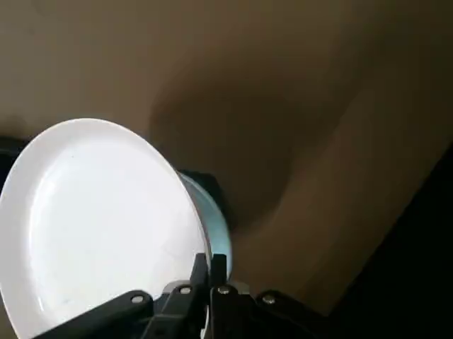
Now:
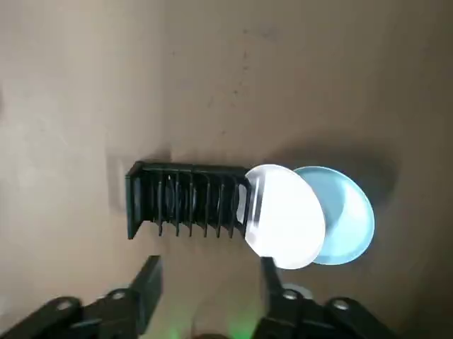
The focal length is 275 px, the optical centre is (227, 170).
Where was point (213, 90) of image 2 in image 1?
out of view
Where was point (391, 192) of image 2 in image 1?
[276, 209]
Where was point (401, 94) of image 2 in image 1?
[308, 88]
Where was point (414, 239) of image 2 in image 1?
[291, 261]
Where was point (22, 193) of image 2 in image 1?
out of view
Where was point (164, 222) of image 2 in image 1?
out of view
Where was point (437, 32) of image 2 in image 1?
[364, 13]
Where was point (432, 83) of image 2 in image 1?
[346, 83]
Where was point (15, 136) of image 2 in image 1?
out of view
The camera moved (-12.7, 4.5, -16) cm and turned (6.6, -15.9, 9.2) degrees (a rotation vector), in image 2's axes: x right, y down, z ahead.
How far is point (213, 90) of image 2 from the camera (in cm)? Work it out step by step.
Same point in image 1: out of view, so can't triangulate
Depth by eye ~ 47.1 cm
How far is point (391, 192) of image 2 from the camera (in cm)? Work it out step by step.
Same point in image 1: (276, 209)
Lens distortion: small
With the camera's turn undone = (276, 209) rotated by (-6.6, 15.9, -9.2) degrees = (373, 232)
Shift in y = 232 - 192 = 40 px
Pixels from centre = 232 - 170 = 62 px
Depth = (focal length * move down - pixels from centre * move ahead) / shift = (275 * 4.5 - 62 * (-16)) / 40 = (1237.5 - (-992)) / 40 = 2229.5 / 40 = 55.7 cm
